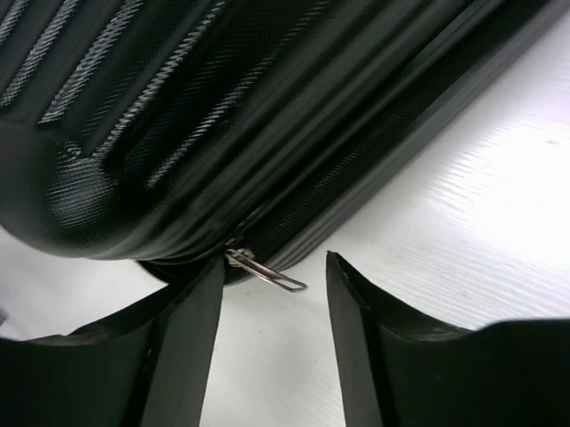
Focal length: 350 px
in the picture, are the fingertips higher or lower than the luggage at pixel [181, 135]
The fingertips are lower in the picture.
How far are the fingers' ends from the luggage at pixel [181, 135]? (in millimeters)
My estimate: 64 millimetres.
